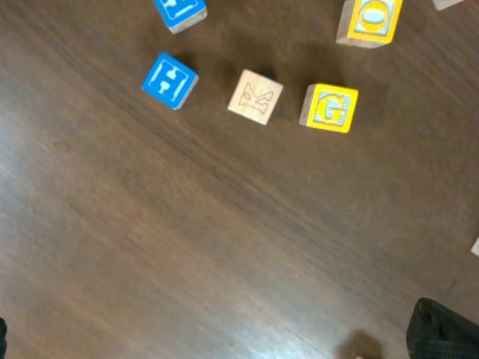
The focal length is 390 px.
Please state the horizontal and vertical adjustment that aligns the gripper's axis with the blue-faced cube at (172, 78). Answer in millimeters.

left: 16 millimeters, up: 24 millimeters

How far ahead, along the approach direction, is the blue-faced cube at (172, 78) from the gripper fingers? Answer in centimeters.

21.6 centimeters

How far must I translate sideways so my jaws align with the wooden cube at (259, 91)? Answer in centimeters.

right: 4.6 centimeters

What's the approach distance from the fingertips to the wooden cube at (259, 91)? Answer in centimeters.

20.9 centimeters

